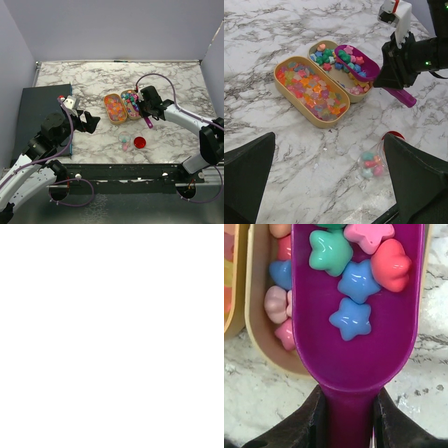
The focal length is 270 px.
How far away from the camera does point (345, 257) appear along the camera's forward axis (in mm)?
132

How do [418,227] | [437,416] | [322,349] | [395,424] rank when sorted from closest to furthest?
[395,424] < [418,227] < [322,349] < [437,416]

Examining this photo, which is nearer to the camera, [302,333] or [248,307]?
[302,333]

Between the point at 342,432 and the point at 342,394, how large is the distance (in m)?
0.018

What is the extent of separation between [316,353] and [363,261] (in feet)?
0.164

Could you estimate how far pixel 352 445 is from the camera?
0.410ft

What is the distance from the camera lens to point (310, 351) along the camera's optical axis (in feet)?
0.444

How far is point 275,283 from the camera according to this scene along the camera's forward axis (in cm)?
18.7

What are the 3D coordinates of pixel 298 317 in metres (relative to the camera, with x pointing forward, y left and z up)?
(0.135, 0.018, 0.009)

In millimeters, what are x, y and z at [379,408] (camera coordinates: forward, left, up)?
(109, -18, -30)

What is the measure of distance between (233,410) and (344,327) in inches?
5.24

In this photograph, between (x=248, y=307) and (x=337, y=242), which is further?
(x=248, y=307)

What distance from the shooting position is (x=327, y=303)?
5.63 inches

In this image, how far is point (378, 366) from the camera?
0.426ft

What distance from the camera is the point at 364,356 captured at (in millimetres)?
136

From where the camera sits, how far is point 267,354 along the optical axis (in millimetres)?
171

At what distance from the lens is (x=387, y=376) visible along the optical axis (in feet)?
0.404

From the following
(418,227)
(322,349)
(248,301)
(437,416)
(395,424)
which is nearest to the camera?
(395,424)

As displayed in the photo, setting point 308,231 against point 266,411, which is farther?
point 266,411

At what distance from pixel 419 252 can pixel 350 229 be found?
0.032m

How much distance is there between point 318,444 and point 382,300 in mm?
76

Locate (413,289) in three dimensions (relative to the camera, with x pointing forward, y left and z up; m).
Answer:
(0.123, -0.035, 0.021)
